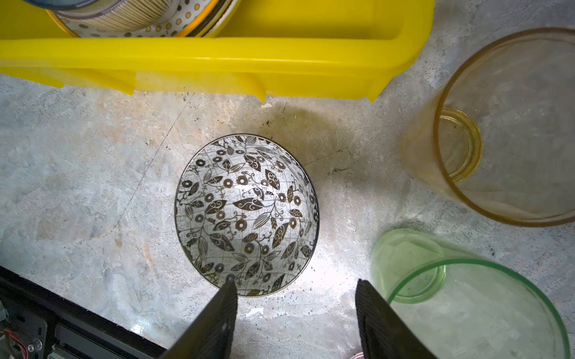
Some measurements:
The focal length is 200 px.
**Question:** Teleop here, how wide is the black-white leafy bowl seen at (246, 214) so I can set the jaws?
**Answer:** 0.117 meters

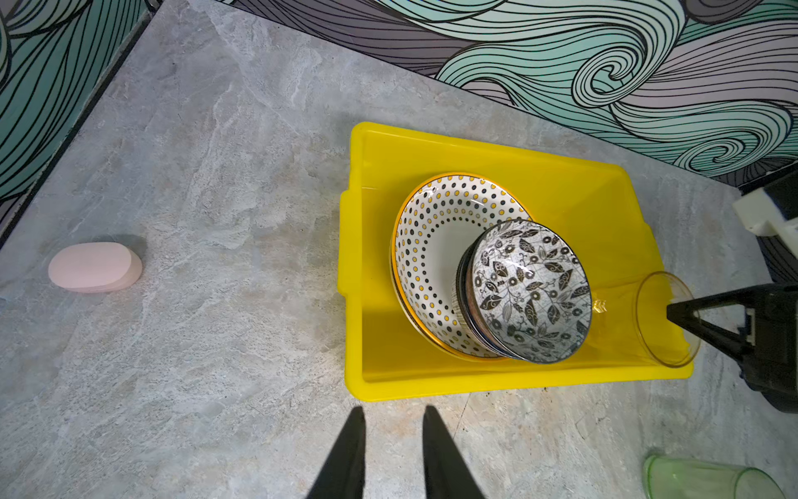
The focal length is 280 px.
**Question:** Teleop here, how wide is the yellow plastic bin seen at (577, 194) so I can set the jaws?
**Answer:** 0.239 meters

